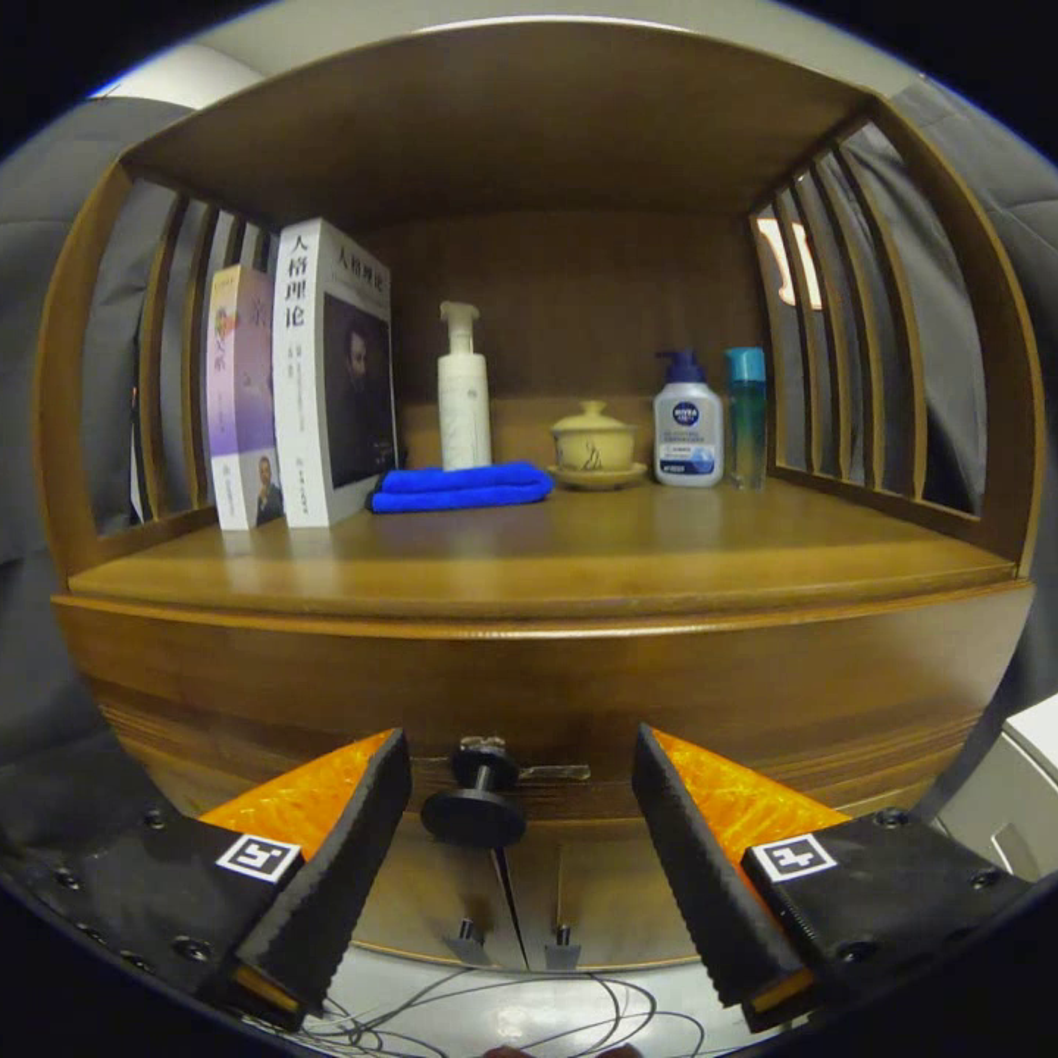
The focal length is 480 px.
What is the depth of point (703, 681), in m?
0.15
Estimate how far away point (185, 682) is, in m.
0.17
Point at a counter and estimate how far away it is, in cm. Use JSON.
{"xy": [550, 566], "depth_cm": 20.0}
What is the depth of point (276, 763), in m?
0.18
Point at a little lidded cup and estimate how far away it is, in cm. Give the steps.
Position in the image: (594, 441)
Endpoints: (555, 447), (637, 443)
Span in the image = √((637 − 555)² + (447 − 443)²) = 82 px
Physical span ≈ 6.7 cm
Distance = focal length × physical span ÷ span in the image = 480 × 6.7 ÷ 82 = 39.2 cm
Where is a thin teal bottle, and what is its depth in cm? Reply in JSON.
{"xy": [745, 412], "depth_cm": 36.2}
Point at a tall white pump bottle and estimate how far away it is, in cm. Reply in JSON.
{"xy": [463, 390], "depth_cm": 37.9}
